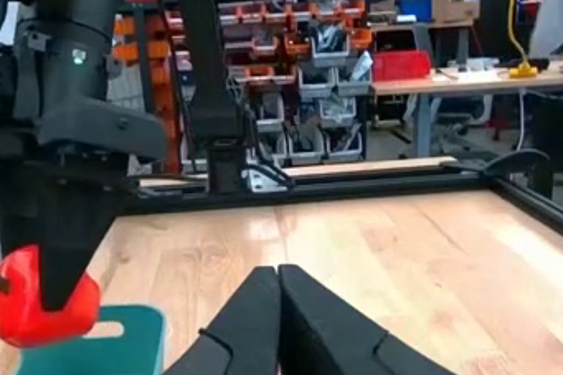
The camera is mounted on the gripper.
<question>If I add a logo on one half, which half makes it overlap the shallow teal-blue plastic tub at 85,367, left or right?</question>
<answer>left</answer>
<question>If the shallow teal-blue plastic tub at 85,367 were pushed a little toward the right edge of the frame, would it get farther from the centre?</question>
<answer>no</answer>
